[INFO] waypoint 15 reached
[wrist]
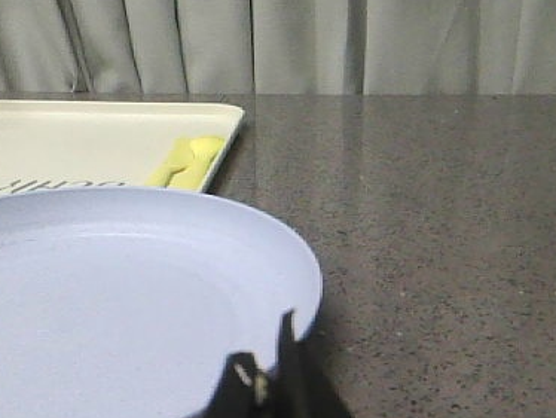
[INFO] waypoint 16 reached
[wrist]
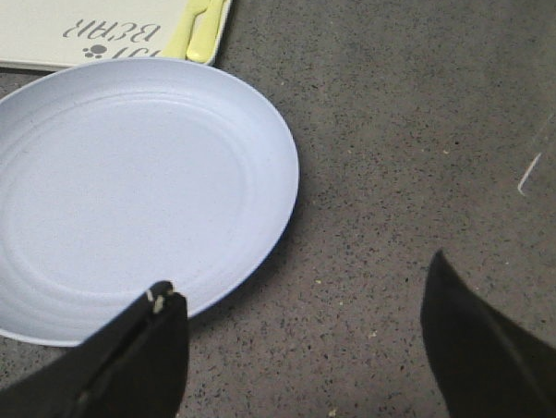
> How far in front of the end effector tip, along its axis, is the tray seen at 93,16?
36.3 cm
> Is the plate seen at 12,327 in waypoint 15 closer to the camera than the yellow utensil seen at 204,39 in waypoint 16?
Yes
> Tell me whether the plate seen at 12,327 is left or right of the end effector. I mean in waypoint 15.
Left
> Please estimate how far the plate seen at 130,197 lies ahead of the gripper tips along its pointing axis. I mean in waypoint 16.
18.7 cm
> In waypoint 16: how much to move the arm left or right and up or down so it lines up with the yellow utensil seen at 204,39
Left: 8.4 cm, then up: 5.0 cm
